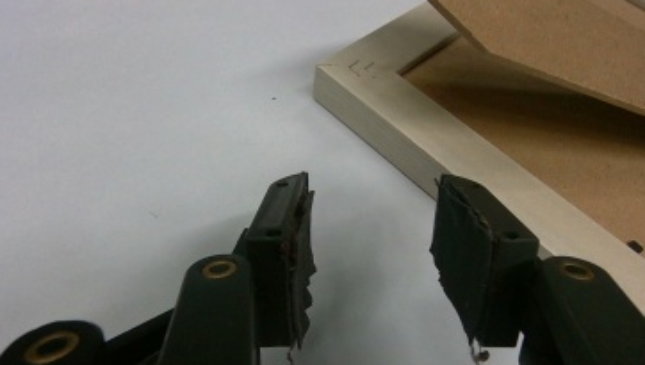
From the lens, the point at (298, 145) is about 15.8 cm away.
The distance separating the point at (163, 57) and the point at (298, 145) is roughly 7.7 cm.
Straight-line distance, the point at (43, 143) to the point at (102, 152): 2.2 cm.
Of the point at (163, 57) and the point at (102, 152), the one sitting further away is the point at (163, 57).
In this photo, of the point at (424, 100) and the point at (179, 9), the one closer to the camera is the point at (424, 100).
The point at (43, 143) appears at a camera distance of 14.9 cm.
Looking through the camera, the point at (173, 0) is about 20.1 cm away.
